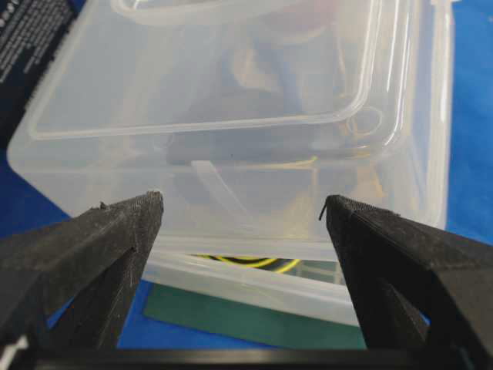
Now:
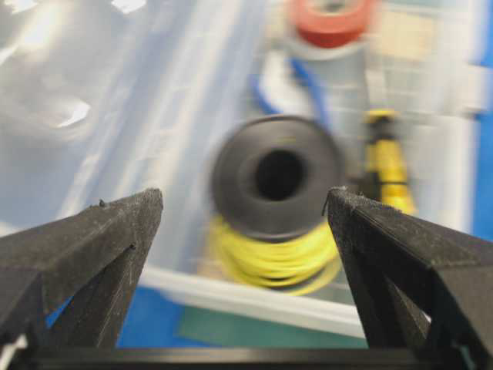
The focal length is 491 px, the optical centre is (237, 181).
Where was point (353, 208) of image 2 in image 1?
on the gripper
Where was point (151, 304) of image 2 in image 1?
hidden
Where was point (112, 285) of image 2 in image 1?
on the gripper
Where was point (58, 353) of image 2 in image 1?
on the gripper
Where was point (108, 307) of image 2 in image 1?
on the gripper
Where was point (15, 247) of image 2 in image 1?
on the gripper
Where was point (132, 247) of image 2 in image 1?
on the gripper
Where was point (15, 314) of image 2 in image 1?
on the gripper
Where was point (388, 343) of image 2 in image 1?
on the gripper
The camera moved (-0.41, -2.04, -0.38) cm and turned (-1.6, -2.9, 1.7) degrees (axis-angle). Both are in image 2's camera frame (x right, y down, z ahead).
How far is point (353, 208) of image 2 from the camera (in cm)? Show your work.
Match in image 1: it moves with the camera, so can't triangulate
Depth ≈ 13.8 cm
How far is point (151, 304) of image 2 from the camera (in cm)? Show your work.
Match in image 1: hidden, so can't triangulate
Depth ≈ 33.3 cm
